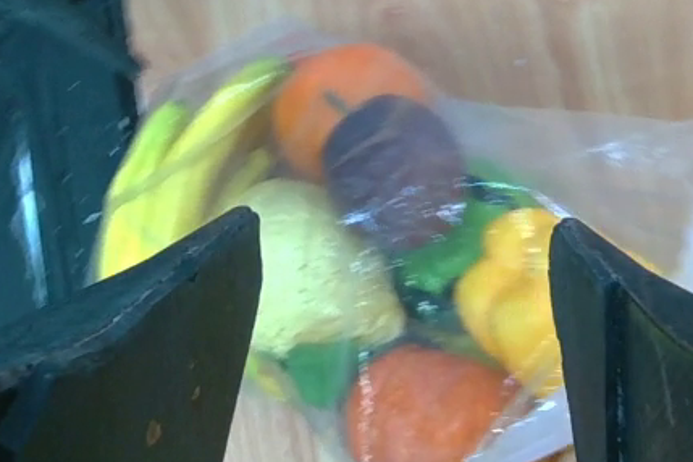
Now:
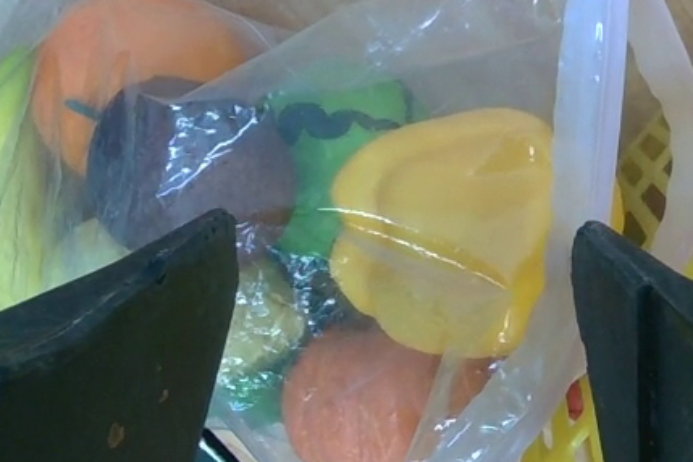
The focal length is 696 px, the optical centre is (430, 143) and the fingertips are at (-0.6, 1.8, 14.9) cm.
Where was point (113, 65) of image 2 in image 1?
[375, 81]
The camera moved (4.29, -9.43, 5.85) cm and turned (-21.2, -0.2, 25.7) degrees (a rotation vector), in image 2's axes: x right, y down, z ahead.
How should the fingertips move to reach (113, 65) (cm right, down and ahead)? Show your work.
Match in image 1: (375, 81)
Lens distortion: small
With the camera's turn undone = (375, 81) rotated by (21.2, 0.2, -25.7) degrees = (287, -157)
Disparity in y = -157 - 65 = -222 px
Pixels from centre = -157 - 143 = -300 px
Depth = (focal length * move down - pixels from centre * move ahead) / disparity = (696 * (-9.43) - (-300) * 5.85) / (-222) = (-6563.28 - (-1755)) / (-222) = -4808.28 / (-222) = 21.7 cm
Right of the camera = (x - centre x) * depth / focal length = (113 - 430) * 21.7 / 696 = -9.9 cm
Down from the camera = (y - centre y) * depth / focal length = (65 - 143) * 21.7 / 696 = -2.4 cm
Offset = (right, down, depth) - fingertips = (-9.9, -2.4, 21.7) - (-0.6, 1.8, 14.9) = (-9.3, -4.2, 6.8) cm
Would closing now pinch that exact spot? no
